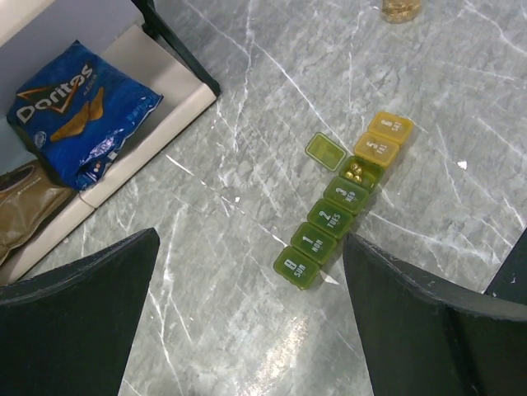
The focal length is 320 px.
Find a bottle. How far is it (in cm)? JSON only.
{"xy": [398, 11], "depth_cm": 42.7}
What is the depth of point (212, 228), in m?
0.382
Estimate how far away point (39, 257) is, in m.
0.438
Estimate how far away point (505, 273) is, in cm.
27.7
